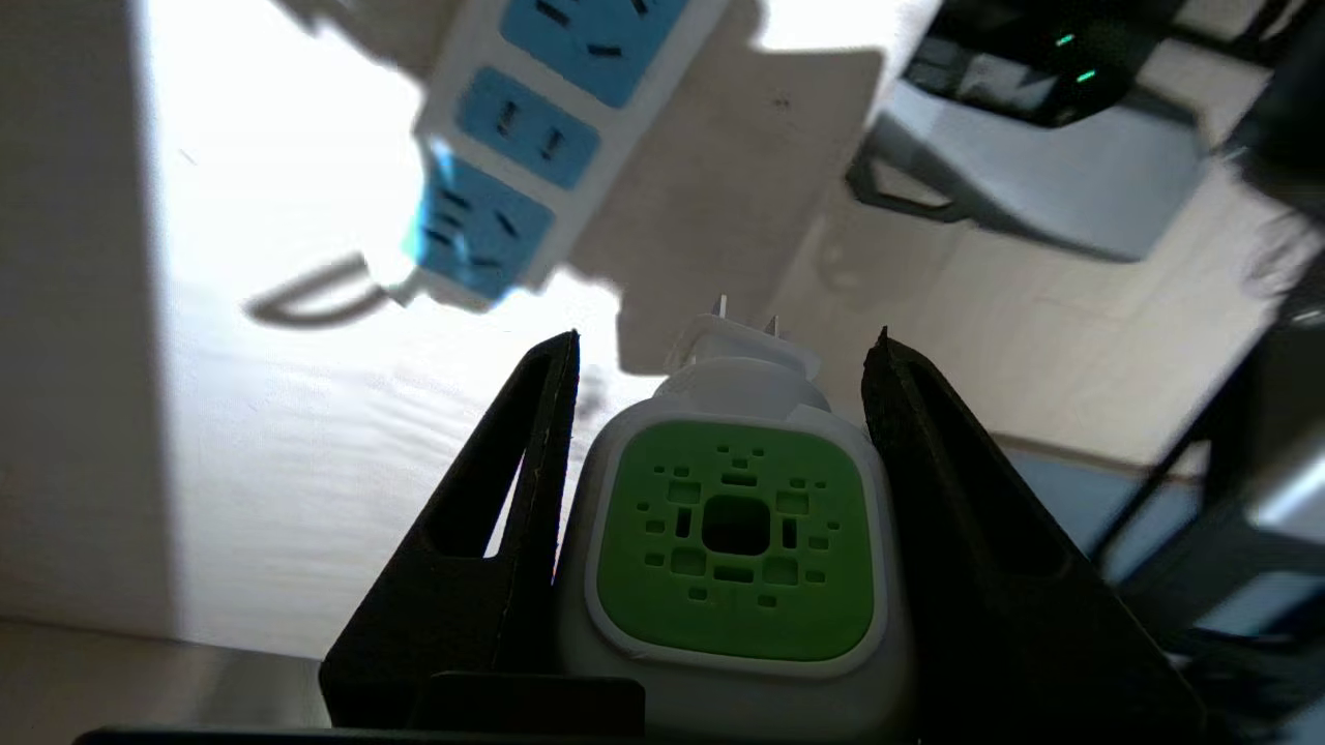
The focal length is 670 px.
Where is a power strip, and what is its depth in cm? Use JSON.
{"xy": [559, 70], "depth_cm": 15.9}
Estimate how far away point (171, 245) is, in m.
0.21
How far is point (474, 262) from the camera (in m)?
0.19
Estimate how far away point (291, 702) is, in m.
0.36
